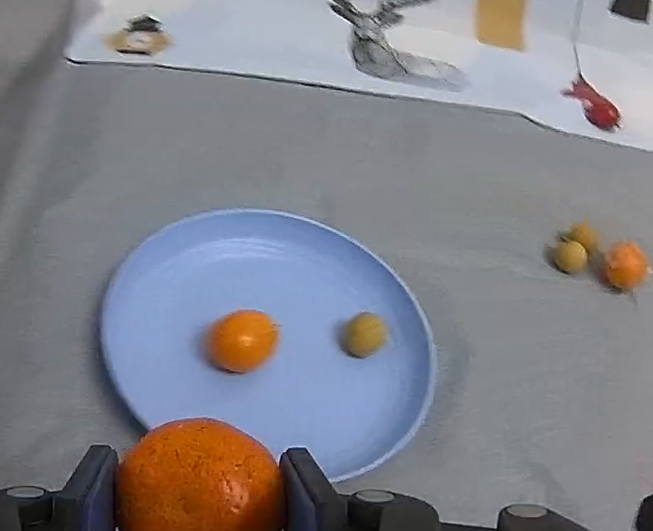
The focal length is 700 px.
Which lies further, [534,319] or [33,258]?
[534,319]

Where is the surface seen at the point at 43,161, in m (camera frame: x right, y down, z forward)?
(-0.203, -0.078, 0.473)

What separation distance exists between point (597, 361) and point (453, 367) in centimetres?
11.8

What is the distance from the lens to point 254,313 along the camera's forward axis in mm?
385

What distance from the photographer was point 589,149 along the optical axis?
64.6 cm

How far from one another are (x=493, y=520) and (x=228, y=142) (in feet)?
1.10

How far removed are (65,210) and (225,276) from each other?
12.2cm

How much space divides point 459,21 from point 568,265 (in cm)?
32.9

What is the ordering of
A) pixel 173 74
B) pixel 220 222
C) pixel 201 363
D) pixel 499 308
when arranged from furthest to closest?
pixel 173 74 > pixel 499 308 > pixel 220 222 > pixel 201 363

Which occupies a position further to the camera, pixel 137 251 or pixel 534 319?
pixel 534 319

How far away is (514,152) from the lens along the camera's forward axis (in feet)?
2.00

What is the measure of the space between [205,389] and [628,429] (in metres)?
0.28

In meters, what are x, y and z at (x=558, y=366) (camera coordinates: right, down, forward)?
(0.160, 0.066, 0.456)

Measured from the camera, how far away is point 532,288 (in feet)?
1.64

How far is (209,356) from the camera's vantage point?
1.279 ft

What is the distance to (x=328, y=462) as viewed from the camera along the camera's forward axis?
361 millimetres

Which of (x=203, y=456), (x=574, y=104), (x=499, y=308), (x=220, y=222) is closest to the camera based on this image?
(x=203, y=456)

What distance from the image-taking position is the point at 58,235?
43.0 centimetres

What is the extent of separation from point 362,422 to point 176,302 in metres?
0.13

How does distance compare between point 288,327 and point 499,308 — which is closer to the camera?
point 288,327

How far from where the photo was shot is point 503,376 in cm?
43.9

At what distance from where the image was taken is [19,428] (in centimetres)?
33.2

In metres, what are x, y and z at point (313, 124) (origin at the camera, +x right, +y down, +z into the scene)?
(-0.009, -0.116, 0.570)
